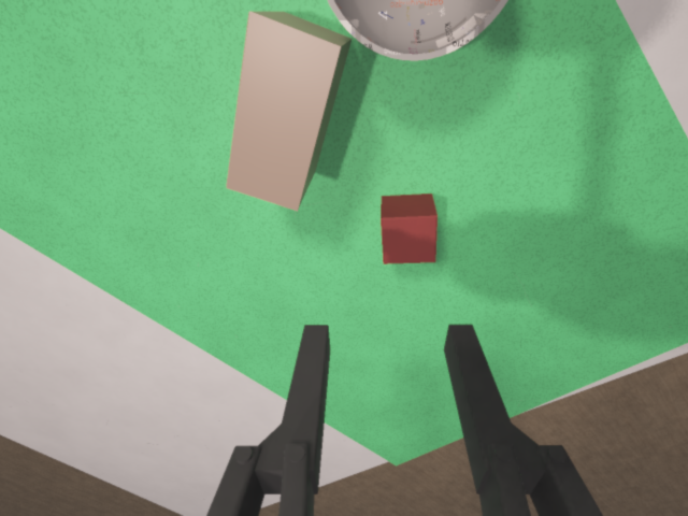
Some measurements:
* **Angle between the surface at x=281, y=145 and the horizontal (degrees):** 0
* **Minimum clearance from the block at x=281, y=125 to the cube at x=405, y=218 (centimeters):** 4.9
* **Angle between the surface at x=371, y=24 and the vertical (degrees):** 25
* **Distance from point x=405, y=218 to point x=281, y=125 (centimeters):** 9.4
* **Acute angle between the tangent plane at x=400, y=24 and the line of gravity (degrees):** 36
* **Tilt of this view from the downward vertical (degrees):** 35
